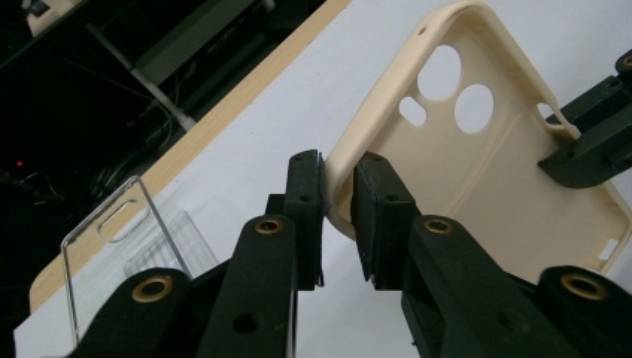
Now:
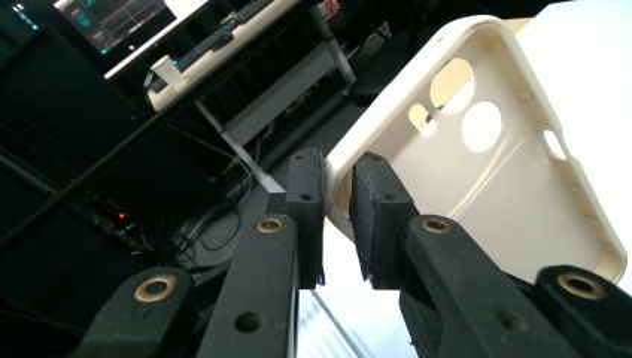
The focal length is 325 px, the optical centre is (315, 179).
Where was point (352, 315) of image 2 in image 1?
[210, 228]
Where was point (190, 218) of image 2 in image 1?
[106, 165]
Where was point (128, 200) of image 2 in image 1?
[27, 146]
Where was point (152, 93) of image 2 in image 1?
[32, 17]
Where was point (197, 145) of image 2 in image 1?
[105, 84]
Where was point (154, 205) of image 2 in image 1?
[60, 151]
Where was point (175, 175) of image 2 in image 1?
[80, 117]
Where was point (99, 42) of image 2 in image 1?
out of view
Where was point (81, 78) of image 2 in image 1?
out of view
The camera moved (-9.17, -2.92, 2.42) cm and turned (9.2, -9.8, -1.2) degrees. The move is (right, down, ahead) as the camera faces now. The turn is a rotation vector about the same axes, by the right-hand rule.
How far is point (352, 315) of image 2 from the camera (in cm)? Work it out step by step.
Same point in image 1: (210, 228)
Lens distortion: small
Corrected for the turn = (210, 228) rotated by (-9.2, 9.8, 1.2) degrees = (265, 278)
Parallax in x = 265 - 352 = -87 px
Pixels from centre = 265 - 315 = -50 px
Depth = (focal length * move right - pixels from centre * move ahead) / parallax = (325 * (-9.17) - (-50) * 2.42) / (-87) = (-2980.25 - (-121)) / (-87) = -2859.25 / (-87) = 32.9 cm
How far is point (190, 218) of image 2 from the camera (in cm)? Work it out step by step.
Same point in image 1: (106, 165)
Lens distortion: small
Corrected for the turn = (106, 165) rotated by (-9.2, 9.8, 1.2) degrees = (176, 213)
Parallax in x = 176 - 190 = -14 px
Pixels from centre = 176 - 315 = -139 px
Depth = (focal length * move right - pixels from centre * move ahead) / parallax = (325 * (-9.17) - (-139) * 2.42) / (-14) = (-2980.25 - (-336.38)) / (-14) = -2643.87 / (-14) = 188.8 cm
